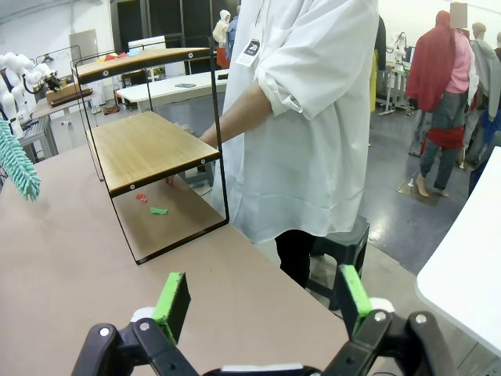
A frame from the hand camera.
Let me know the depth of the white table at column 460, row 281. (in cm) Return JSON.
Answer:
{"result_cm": 41.2}
